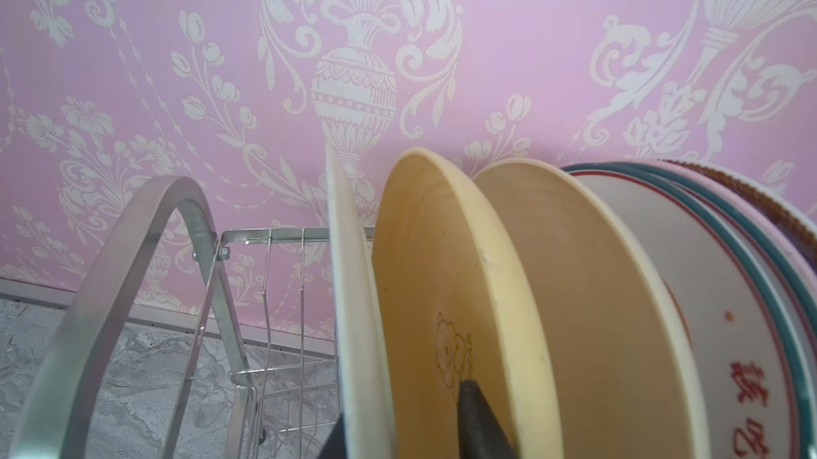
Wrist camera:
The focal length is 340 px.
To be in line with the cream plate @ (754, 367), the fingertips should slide 12.7 centimeters to the right.
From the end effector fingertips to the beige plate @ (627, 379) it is 7.1 centimeters.
